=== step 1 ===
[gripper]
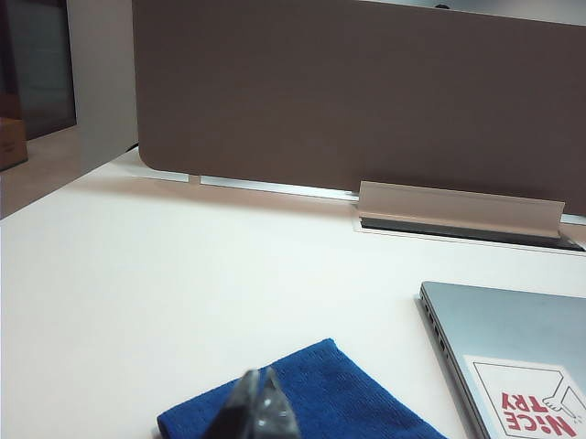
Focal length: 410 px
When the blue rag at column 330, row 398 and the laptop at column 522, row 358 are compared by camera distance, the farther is the laptop.
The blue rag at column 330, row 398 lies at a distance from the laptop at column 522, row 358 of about 18.9 centimeters.
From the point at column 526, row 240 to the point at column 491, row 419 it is 48.2 centimeters.
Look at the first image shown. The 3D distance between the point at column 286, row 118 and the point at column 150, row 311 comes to 45.8 centimeters.
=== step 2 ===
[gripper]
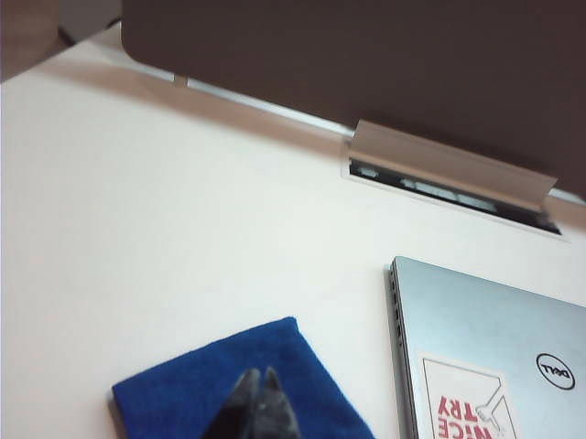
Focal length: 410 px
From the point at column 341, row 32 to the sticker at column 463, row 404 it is 55.6 centimeters.
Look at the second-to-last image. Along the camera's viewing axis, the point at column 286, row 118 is 76.1 centimeters out.
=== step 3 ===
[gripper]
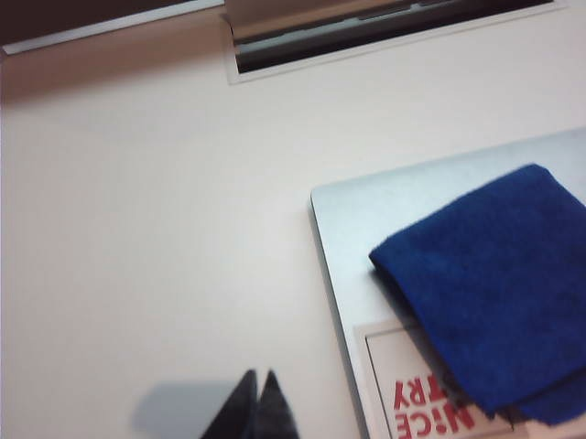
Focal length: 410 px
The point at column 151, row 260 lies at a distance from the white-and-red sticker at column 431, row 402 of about 25.7 centimeters.
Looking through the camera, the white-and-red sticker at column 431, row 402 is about 27.5 centimeters away.
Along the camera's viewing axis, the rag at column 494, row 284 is 28.6 centimeters out.
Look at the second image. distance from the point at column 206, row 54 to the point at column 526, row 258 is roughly 60.5 centimeters
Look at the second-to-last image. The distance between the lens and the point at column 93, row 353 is 32.4 centimeters.
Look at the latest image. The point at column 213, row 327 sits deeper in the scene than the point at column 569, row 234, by 4.7 centimeters.
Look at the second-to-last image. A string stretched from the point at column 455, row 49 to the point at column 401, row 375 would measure 51.6 centimeters.
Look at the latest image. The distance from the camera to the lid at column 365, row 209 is 35.1 centimeters.
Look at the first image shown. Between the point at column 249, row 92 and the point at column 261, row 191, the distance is 18.5 centimeters.
